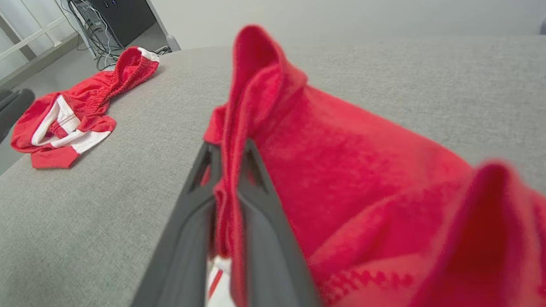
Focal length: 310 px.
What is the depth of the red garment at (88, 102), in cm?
42.5
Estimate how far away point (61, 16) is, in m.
2.779
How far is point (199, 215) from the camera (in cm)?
7.5
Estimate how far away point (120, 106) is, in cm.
44.4
